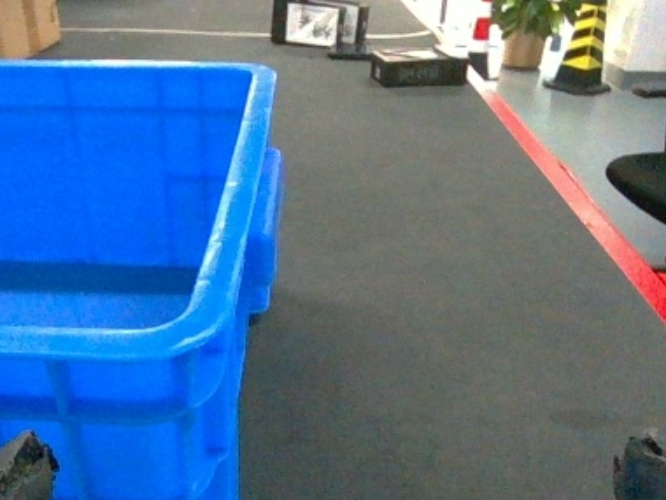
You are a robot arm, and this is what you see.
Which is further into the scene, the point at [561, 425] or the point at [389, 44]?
the point at [389, 44]

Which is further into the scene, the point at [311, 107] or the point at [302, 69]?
the point at [302, 69]

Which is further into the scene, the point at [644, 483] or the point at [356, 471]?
the point at [356, 471]

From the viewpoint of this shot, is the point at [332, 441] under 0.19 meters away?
nope

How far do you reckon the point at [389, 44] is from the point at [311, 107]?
approximately 0.458 meters

